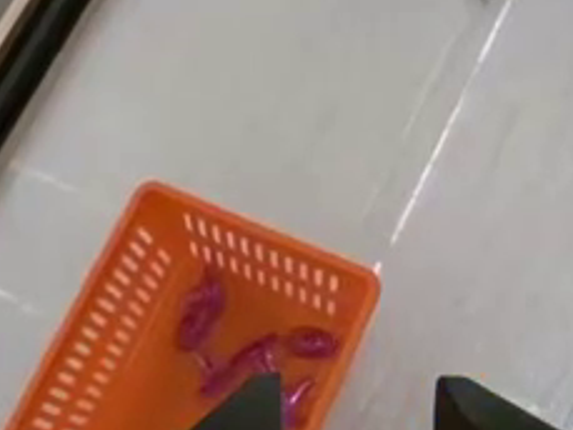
(1) The point at (x=381, y=123): more than 0.3 meters from the lens or not? Reply YES or NO.
Solution: YES
(2) Using depth, how far is the point at (x=31, y=353) from the point at (x=21, y=336) (m)?
Solution: 0.011 meters
(3) what is distance of the point at (x=491, y=386) to the camera
Answer in m.
Solution: 0.364 meters
(4) If I'm looking through this camera, how far away is the point at (x=31, y=133) (m)?
Solution: 0.432 meters
(5) If I'm looking through this camera, how far away is the point at (x=534, y=206) (m)?
Solution: 0.392 meters
(6) How far back from the lens is the point at (x=28, y=76) (m)?
Solution: 0.438 meters
(7) what is distance between the point at (x=534, y=206) and the point at (x=31, y=133)
Answer in m.
Solution: 0.260 meters
(8) What's the distance from my viewpoint to the point at (x=21, y=336) (m)?
Solution: 0.392 meters
